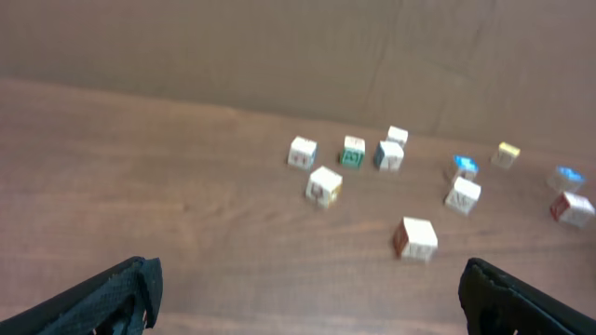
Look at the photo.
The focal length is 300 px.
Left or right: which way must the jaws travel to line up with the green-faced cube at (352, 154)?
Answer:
right
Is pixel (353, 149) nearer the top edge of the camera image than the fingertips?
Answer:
yes
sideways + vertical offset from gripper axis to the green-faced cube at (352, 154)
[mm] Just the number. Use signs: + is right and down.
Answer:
(75, 99)
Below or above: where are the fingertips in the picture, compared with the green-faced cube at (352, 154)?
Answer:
below
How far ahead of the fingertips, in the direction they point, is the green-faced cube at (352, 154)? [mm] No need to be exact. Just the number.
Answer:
321
